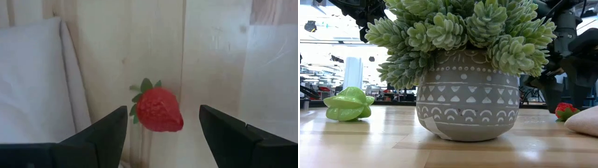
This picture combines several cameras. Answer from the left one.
In this image, the depth of the red toy strawberry at (157, 108) is roughly 10 cm.
The camera sees the spot at pixel (91, 129) at a depth of 7 cm.
The range from the camera to the spot at pixel (116, 152) is 8 cm.
The camera depth at the spot at pixel (202, 8) is 11 cm.
The distance between the lens and the spot at pixel (230, 9) is 11 cm.
The spot at pixel (254, 48) is at a depth of 11 cm.
In this image, the depth of the spot at pixel (242, 93) is roughly 11 cm.
